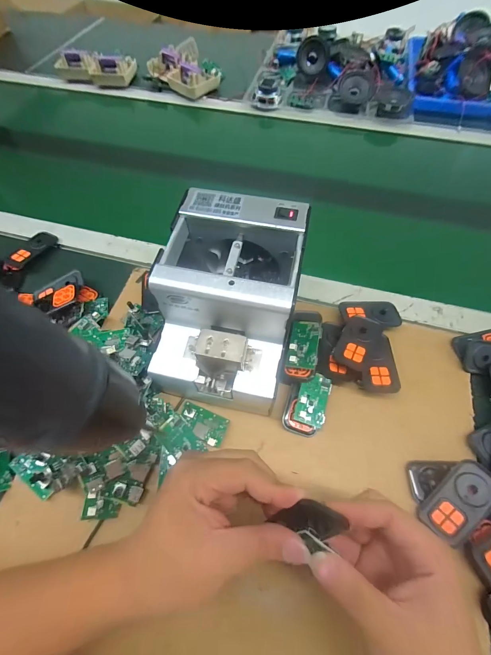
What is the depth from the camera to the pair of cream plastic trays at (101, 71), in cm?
71.9
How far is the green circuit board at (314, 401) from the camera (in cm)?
32.0
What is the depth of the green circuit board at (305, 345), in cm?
33.1
